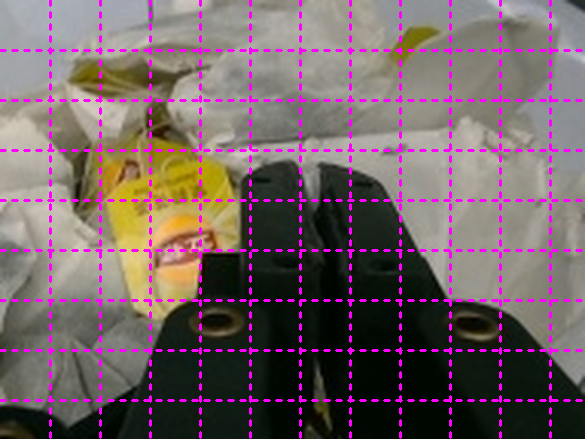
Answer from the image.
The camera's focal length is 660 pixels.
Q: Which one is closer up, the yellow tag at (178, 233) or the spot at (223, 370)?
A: The spot at (223, 370)
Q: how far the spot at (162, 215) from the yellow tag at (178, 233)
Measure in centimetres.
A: Approx. 0.6cm
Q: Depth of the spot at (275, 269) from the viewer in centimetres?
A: Approx. 8.0cm
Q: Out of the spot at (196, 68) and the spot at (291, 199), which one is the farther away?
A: The spot at (196, 68)
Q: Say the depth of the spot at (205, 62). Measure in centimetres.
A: Approx. 16.6cm
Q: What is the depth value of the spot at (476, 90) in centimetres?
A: Approx. 14.6cm
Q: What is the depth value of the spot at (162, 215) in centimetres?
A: Approx. 14.8cm
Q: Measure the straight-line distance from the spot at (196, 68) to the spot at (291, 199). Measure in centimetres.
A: Approx. 7.8cm
